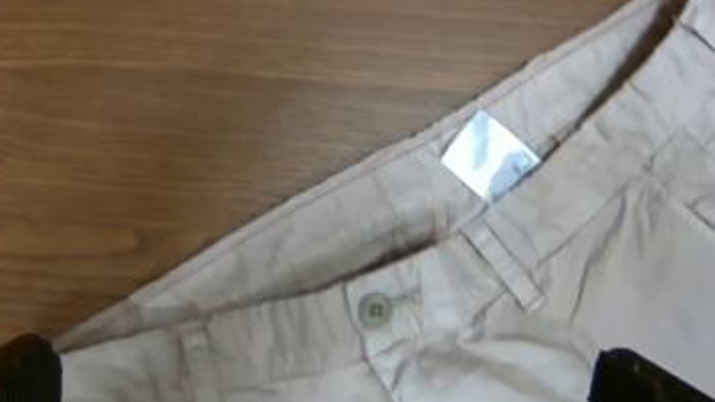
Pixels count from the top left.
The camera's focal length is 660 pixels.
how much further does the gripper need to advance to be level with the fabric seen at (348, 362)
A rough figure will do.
It's 7 inches.
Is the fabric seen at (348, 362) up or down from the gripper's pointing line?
Move the gripper down.
